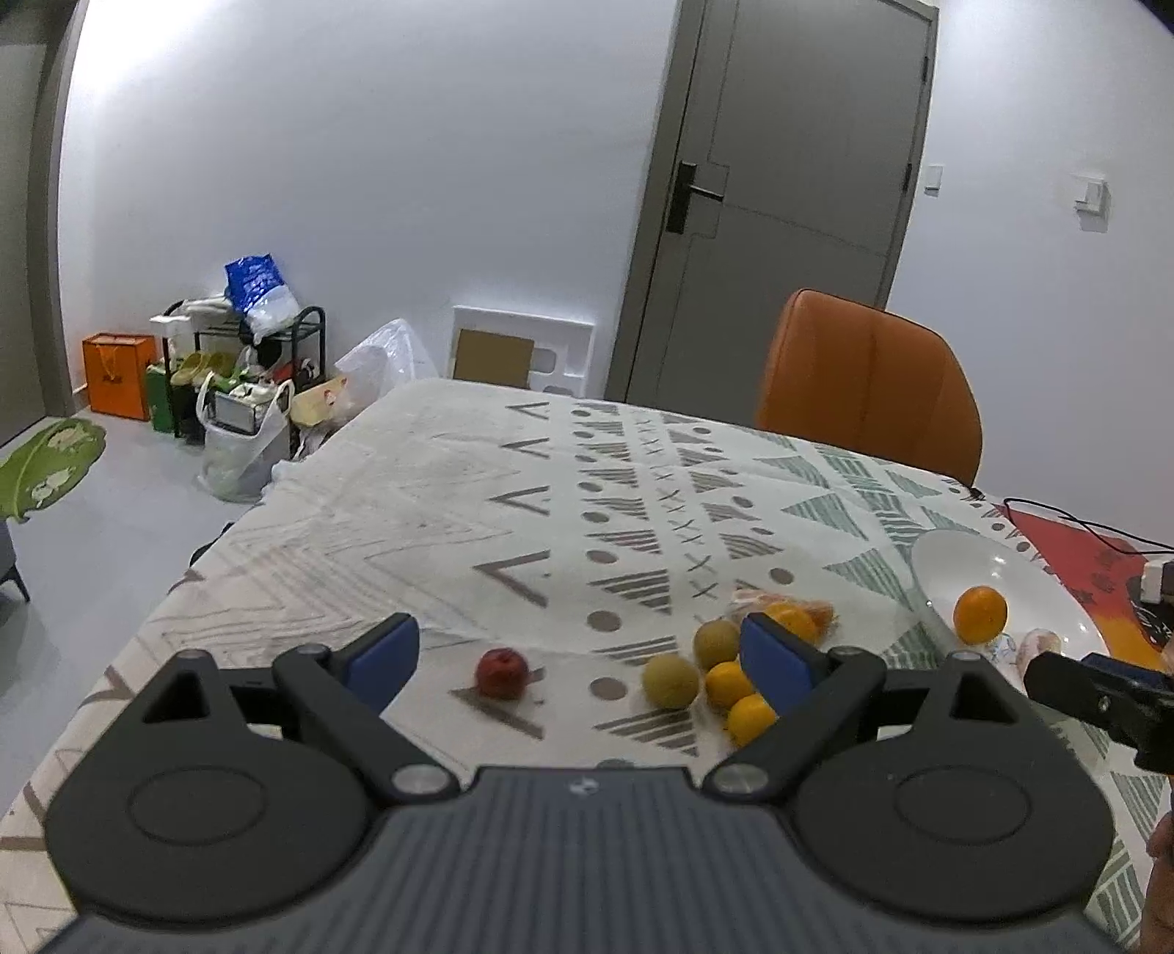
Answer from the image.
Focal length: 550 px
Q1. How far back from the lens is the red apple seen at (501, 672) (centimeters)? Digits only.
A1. 23.1

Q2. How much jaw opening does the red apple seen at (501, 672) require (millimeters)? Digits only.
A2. 25

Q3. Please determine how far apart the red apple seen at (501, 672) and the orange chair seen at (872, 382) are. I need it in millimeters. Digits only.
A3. 842

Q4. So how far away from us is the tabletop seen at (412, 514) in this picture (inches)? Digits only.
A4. 13.5

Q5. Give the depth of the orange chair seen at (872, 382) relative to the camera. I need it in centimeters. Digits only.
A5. 82.7

